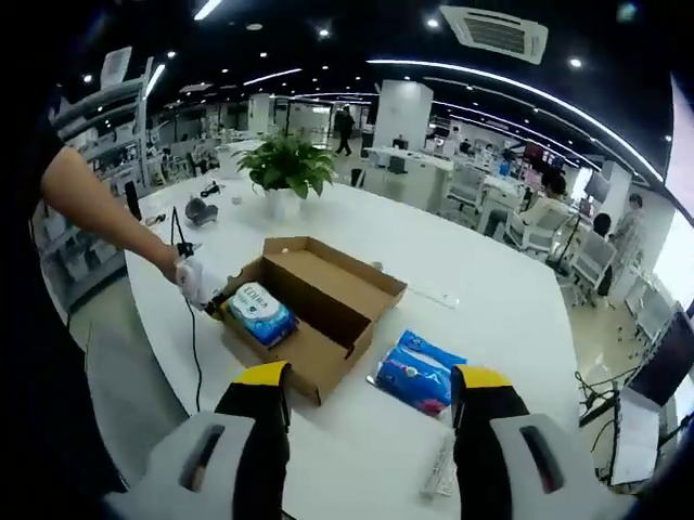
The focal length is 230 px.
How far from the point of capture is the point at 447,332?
1.595ft

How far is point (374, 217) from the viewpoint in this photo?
3.144 ft

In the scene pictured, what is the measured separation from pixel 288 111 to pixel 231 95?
1943 millimetres

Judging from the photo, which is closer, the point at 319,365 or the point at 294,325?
the point at 319,365

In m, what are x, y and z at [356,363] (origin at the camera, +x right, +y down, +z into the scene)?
(-0.015, 0.182, 0.396)

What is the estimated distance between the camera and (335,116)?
5254 millimetres

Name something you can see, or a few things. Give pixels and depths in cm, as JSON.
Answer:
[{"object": "white counter", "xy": [478, 293], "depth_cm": 62.2}]

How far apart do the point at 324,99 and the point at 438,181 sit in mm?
4613

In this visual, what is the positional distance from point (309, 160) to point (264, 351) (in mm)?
646

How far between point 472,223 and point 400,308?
116.56 inches

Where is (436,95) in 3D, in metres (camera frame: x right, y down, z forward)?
(2.021, -4.757, 4.877)

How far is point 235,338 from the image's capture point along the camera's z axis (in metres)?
0.39

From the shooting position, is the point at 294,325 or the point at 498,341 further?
the point at 498,341

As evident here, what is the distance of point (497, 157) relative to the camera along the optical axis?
4693 mm

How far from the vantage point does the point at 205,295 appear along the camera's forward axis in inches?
10.63

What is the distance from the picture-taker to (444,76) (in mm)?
3575

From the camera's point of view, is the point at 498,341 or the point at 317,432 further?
the point at 498,341

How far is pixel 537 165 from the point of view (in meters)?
2.22
